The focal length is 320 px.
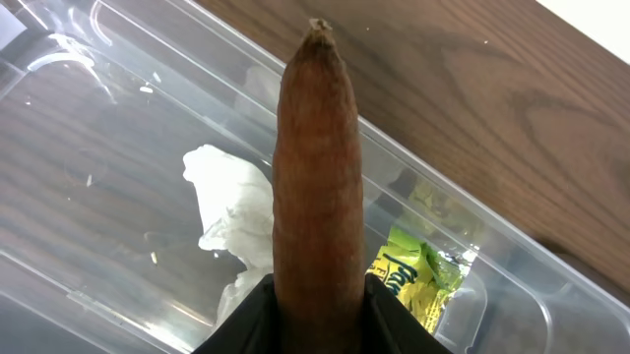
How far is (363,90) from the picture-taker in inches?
8.88

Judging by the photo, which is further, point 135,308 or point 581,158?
point 581,158

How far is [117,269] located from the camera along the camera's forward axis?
0.561 feet

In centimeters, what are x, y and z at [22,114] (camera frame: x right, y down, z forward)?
(-16.0, -3.4, 17.1)

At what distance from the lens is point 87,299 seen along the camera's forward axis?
16.6cm

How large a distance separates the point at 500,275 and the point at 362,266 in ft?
0.55

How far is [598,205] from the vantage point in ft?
0.84

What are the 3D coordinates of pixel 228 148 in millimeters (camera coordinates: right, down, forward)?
(-54, -17, 193)

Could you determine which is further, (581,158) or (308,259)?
(581,158)

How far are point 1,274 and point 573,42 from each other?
1.426ft

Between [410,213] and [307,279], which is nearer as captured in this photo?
[307,279]

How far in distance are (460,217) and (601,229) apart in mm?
131

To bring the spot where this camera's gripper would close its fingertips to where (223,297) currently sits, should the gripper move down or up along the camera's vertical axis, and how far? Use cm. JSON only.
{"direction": "down", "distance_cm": 2.6}

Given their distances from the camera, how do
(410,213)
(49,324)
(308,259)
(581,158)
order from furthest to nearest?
(581,158), (410,213), (49,324), (308,259)

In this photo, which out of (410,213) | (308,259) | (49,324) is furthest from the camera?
(410,213)

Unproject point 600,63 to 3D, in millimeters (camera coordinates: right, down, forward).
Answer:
(251, -102, 281)

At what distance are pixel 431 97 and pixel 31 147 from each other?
0.25m

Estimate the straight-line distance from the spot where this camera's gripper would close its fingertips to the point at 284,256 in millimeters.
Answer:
25

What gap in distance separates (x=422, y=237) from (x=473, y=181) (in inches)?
3.74

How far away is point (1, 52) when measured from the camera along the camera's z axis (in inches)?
6.79

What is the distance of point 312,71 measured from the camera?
0.230 feet

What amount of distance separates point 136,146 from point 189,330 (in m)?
0.11

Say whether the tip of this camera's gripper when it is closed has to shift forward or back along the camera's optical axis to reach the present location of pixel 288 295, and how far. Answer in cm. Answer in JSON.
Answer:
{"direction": "back", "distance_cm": 1.9}

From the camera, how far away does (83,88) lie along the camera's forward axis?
0.18 m

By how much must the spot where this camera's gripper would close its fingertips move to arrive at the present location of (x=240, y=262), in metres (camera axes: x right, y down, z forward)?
(-0.044, 0.015, 0.090)

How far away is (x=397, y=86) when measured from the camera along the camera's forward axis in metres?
0.23

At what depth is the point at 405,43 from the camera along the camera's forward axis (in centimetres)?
23.9
